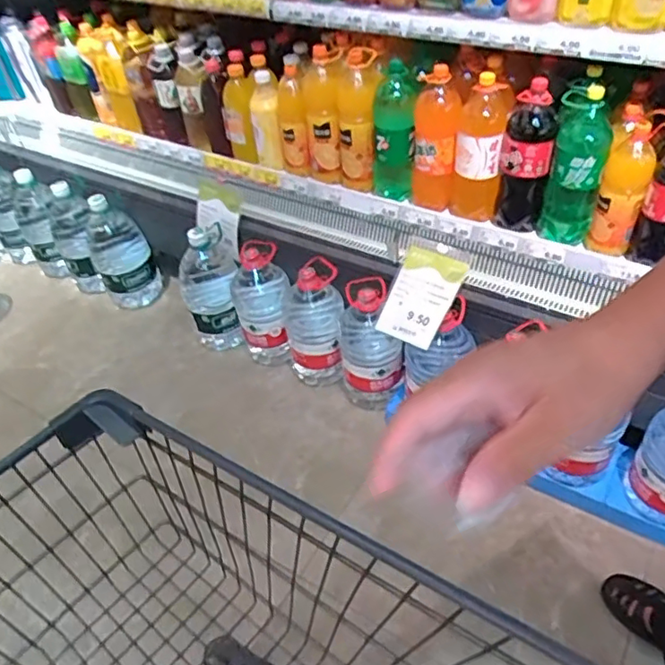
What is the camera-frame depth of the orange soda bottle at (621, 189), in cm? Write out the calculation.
Edges: (641, 108), (603, 254)
True size across the view ≈ 29.7 cm
Size in the image = √((641 - 603)² + (254 - 108)²) = 151 px
Focal length ≈ 590 px
Depth = focal length × true size / size in the image = 590 × 29.7 / 151 = 116.0 cm
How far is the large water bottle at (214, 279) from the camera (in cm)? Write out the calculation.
Edges: (204, 228), (215, 350)
True size across the view ≈ 34.7 cm
Size in the image = √((215 - 204)² + (350 - 228)²) = 122 px
Depth = focal length × true size / size in the image = 590 × 34.7 / 122 = 167.8 cm
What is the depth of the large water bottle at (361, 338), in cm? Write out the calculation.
Edges: (365, 276), (377, 409)
True size across the view ≈ 32.9 cm
Size in the image = √((377 - 365)² + (409 - 276)²) = 134 px
Depth = focal length × true size / size in the image = 590 × 32.9 / 134 = 144.9 cm
